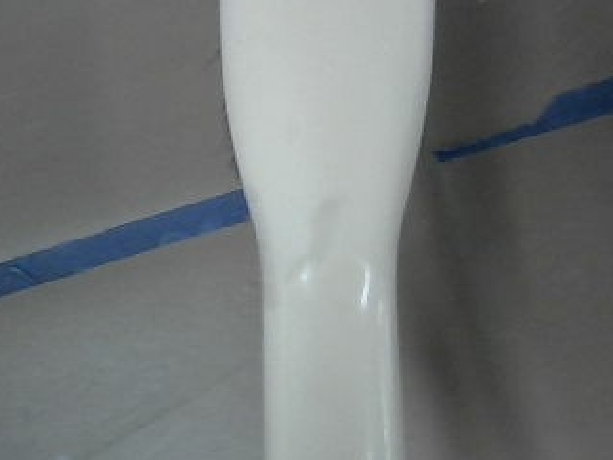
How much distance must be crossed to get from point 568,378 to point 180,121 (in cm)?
13.5

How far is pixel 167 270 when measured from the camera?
26.1 cm

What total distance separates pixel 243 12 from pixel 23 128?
12.9 centimetres

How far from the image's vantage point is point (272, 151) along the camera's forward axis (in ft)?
0.507

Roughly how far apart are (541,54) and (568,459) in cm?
11.7

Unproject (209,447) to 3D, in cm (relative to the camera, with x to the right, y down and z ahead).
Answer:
(-2.9, 6.4, 25.9)

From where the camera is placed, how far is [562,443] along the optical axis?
256 mm

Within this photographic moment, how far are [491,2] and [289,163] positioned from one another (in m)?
0.136

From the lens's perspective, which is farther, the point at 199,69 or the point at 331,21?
the point at 199,69

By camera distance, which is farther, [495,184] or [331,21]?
[495,184]

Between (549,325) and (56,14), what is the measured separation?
17.2 centimetres

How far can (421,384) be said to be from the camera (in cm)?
25.8

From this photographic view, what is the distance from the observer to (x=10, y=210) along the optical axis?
26.3cm

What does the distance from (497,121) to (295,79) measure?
123 millimetres

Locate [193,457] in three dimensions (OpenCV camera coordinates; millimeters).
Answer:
(-33, 67, 259)

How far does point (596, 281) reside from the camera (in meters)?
0.258

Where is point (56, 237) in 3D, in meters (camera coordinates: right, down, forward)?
(-0.075, 0.002, 0.263)

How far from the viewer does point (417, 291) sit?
26.0 cm

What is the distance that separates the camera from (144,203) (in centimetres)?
26.3

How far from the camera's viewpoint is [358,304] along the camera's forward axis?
0.148m

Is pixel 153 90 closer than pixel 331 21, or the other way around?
pixel 331 21
